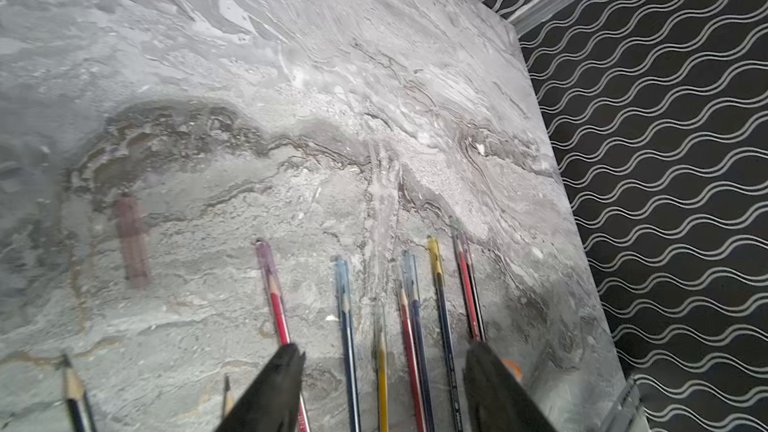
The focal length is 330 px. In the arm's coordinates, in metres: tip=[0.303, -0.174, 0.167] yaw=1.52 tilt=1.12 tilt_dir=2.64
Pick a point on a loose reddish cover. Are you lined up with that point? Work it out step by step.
Loose reddish cover: at (134, 243)
Going straight down, the gripper lands at: (213, 360)
Gap right in the picture ≈ -0.055 m
Gap up in the picture ≈ 0.053 m
Picture right, in the arm's axes = (cos(yaw), sin(yaw)) = (cos(1.52), sin(1.52)) = (0.051, 0.999)
Picture up, in the arm's axes = (-sin(yaw), cos(yaw)) = (-0.999, 0.051)
Move = gap right × picture right + gap up × picture up = -0.055 × (0.051, 0.999) + 0.053 × (-0.999, 0.051) = (-0.056, -0.052) m
New position = tip + move = (0.303, -0.174) + (-0.056, -0.052) = (0.247, -0.226) m
Distance to move = √((-0.056)² + (-0.052)²) = 0.076 m
Lined up (within 0.02 m)? 0.076 ≥ 0.02, so no
